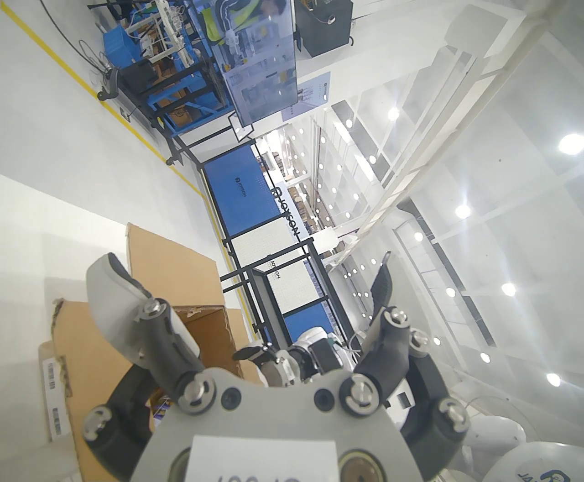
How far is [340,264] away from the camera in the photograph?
5.929m

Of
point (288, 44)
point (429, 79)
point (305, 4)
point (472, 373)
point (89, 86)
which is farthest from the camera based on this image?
point (472, 373)

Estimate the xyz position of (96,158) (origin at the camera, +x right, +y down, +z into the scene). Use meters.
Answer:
(-1.277, -0.603, 1.457)

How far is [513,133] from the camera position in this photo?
356.7cm

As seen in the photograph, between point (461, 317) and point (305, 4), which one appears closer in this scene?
point (305, 4)

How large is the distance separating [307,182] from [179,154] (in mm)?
3534

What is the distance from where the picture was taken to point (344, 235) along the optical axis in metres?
5.758

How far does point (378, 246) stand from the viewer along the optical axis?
232.71 inches

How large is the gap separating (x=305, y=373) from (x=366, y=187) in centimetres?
552.4

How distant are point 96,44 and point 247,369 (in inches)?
130.84

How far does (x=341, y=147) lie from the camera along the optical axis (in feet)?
16.883

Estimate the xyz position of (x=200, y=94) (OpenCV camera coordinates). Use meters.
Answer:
(-0.919, -1.769, 2.494)

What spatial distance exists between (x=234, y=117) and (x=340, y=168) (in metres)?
3.482

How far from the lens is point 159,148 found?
2.561 m

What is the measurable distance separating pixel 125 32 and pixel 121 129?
5.174 feet

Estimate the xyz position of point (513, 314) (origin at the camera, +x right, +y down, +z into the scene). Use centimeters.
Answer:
(471.4, 140.2, 404.1)

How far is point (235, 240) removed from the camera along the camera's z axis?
347.7 centimetres

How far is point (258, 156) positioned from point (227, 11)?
208.8cm

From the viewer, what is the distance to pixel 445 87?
4.020 m

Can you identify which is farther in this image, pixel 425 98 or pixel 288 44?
pixel 425 98

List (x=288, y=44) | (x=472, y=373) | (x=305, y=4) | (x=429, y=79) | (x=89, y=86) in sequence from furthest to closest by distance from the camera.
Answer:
(x=472, y=373) > (x=429, y=79) > (x=305, y=4) > (x=288, y=44) > (x=89, y=86)

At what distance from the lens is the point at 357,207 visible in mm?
5701

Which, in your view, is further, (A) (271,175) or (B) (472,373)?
(B) (472,373)
